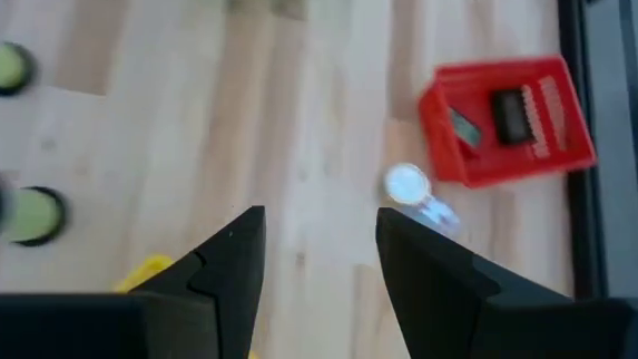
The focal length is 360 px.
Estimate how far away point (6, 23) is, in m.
0.305
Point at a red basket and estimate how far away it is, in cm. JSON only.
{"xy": [560, 151], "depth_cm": 36.9}
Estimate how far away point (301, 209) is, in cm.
33.2
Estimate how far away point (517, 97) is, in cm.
39.0
